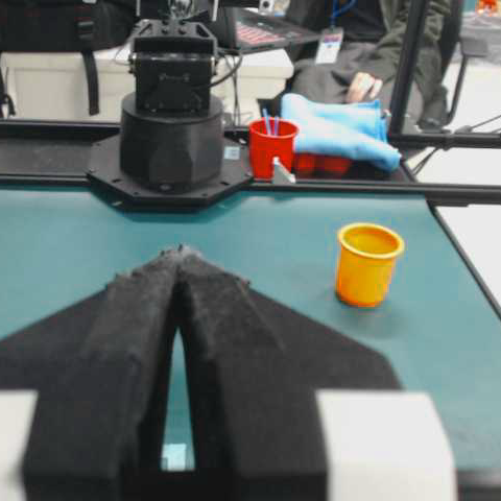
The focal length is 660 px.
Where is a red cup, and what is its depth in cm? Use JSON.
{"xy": [273, 147], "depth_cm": 80.5}
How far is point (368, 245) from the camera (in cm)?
63.4
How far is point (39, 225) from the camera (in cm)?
74.0
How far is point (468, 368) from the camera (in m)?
0.56
